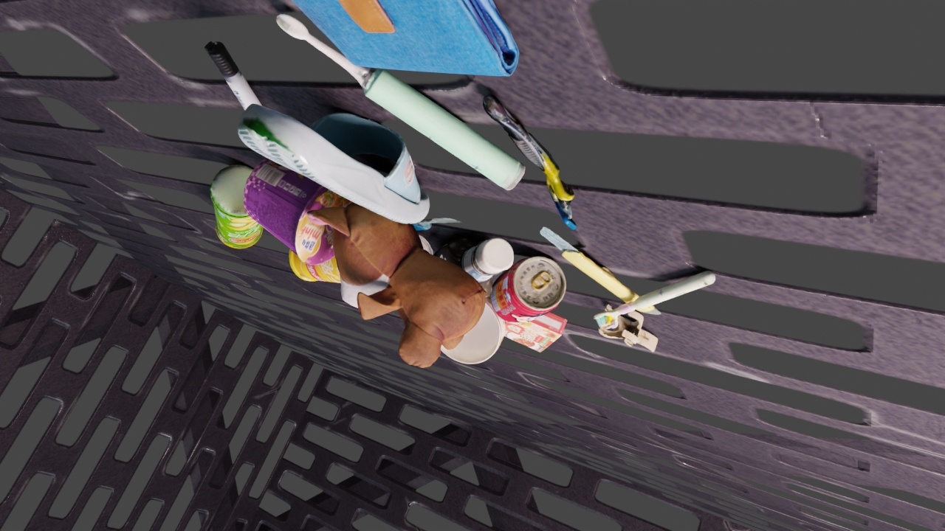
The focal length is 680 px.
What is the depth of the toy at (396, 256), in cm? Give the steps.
Edges: (322, 208), (453, 347)
True size across the view ≈ 20.1 cm
Size in pixels = √((453 − 322)² + (347 − 208)²) = 191 px
Depth = focal length × true size / size in pixels = 680 × 20.1 / 191 = 71.6 cm
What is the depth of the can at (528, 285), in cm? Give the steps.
Edges: (491, 289), (566, 289)
True size across the view ≈ 8.5 cm
Size in pixels = 566 − 491 = 75 px
Depth = focal length × true size / size in pixels = 680 × 8.5 / 75 = 77.1 cm
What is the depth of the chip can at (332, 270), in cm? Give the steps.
Edges: (290, 267), (432, 252)
True size across the view ≈ 18.3 cm
Size in pixels = √((432 − 290)² + (267 − 252)²) = 143 px
Depth = focal length × true size / size in pixels = 680 × 18.3 / 143 = 87.0 cm
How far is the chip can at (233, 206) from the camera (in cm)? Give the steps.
Edges: (229, 165), (243, 249)
True size across the view ≈ 12.1 cm
Size in pixels = √((243 − 229)² + (249 − 165)²) = 85 px
Depth = focal length × true size / size in pixels = 680 × 12.1 / 85 = 96.8 cm
